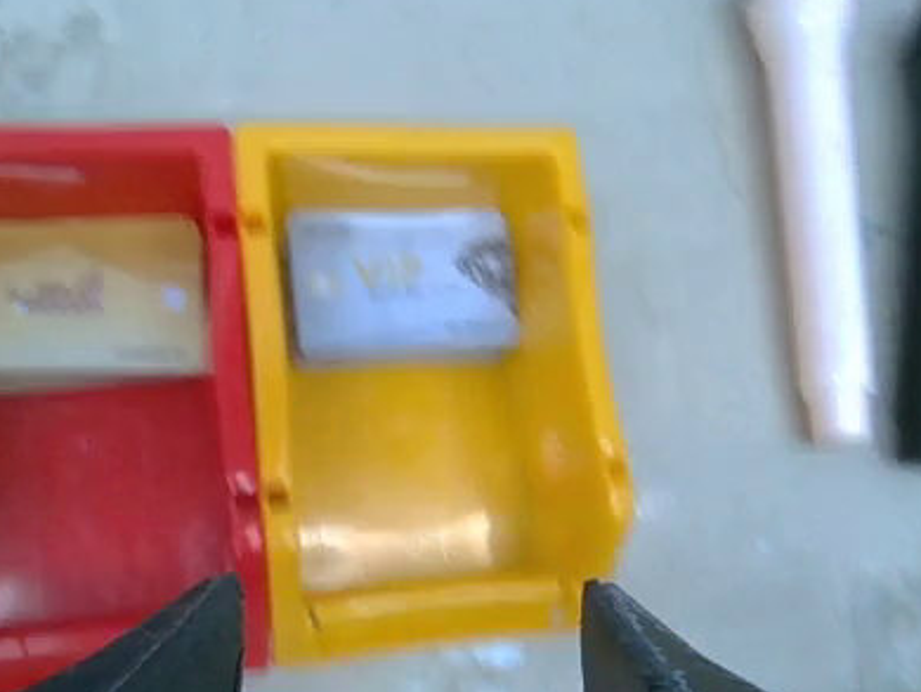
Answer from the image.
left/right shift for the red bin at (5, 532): 16 centimetres to the left
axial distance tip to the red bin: 12 centimetres
